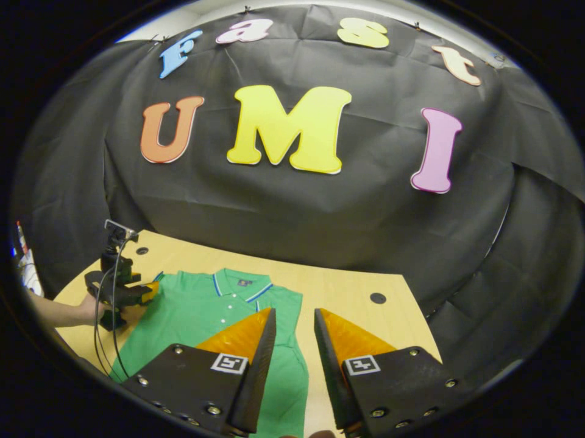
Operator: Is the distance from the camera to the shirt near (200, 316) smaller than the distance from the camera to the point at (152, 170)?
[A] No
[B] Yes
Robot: [B]
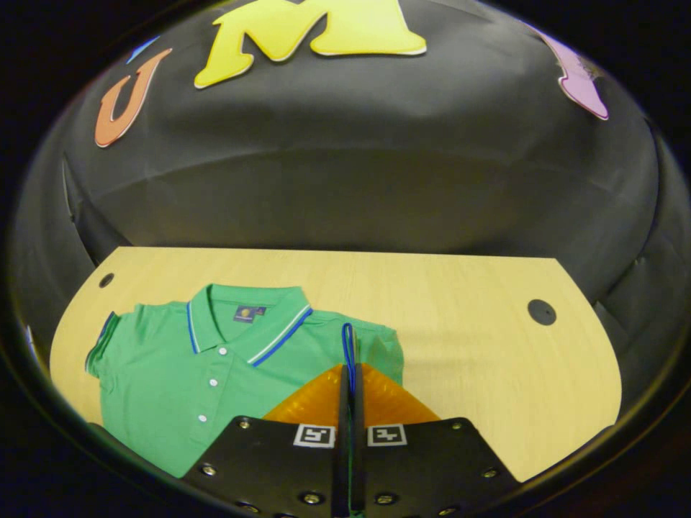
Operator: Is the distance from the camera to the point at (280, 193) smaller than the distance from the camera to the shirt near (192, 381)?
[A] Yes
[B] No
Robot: [B]
